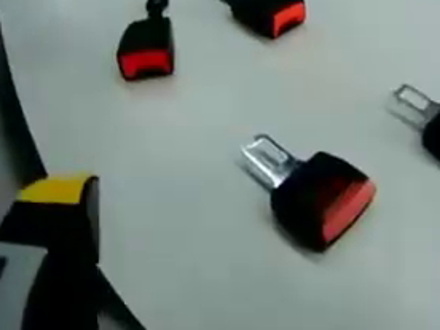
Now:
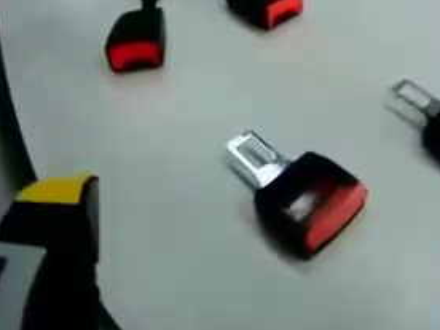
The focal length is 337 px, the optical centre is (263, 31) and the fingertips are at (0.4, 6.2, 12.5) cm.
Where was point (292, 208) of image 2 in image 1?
[306, 204]
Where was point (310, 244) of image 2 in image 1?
[324, 237]
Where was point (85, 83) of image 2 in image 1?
[97, 91]
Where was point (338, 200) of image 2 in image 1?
[349, 196]
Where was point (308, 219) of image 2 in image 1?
[322, 213]
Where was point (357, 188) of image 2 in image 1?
[367, 185]
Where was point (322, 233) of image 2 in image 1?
[335, 227]
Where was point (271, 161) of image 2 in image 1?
[283, 163]
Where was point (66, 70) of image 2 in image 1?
[78, 79]
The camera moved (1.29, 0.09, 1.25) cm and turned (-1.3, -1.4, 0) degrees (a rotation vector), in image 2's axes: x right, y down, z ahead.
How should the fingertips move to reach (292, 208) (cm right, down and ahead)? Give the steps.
Same point in image 1: (306, 204)
Lens distortion: too large to triangulate
Estimated depth: about 15.2 cm
Right of the camera: about 1.5 cm
Down from the camera: about 8.9 cm
Offset = (right, down, depth) - fingertips = (1.5, 8.9, 15.2) - (0.4, 6.2, 12.5) = (1.1, 2.7, 2.7) cm
Between the fingers? no
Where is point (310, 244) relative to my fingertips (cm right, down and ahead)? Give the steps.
Same point in image 1: (324, 237)
Lens distortion: too large to triangulate
Estimated depth: about 14.1 cm
Right of the camera: about 2.3 cm
Down from the camera: about 10.6 cm
Offset = (right, down, depth) - fingertips = (2.3, 10.6, 14.1) - (0.4, 6.2, 12.5) = (1.9, 4.4, 1.6) cm
Between the fingers? no
